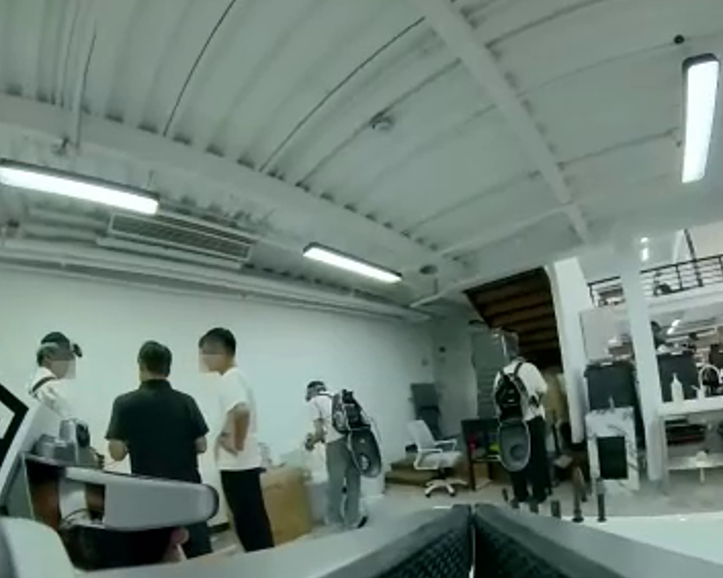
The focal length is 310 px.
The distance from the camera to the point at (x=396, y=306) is 193.9 in.
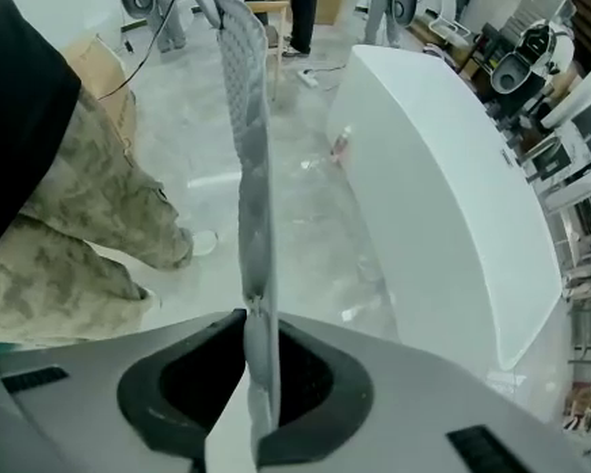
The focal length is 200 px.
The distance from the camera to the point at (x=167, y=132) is 43.3 in.
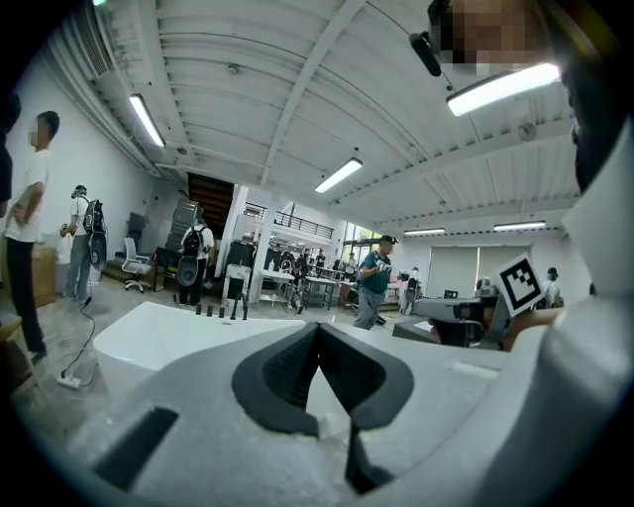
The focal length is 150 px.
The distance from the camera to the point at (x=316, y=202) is 163.4 in.
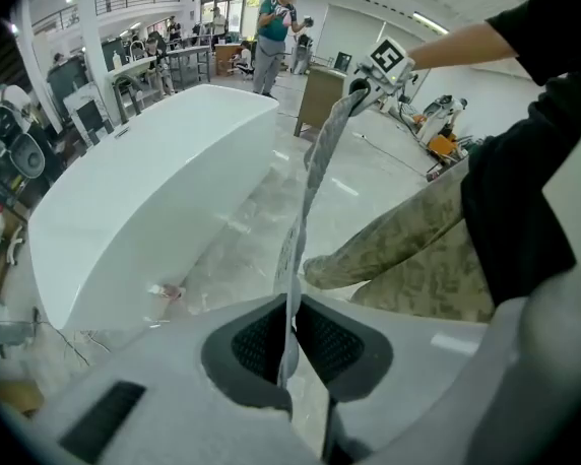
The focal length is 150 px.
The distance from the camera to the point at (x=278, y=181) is 49.1 in.
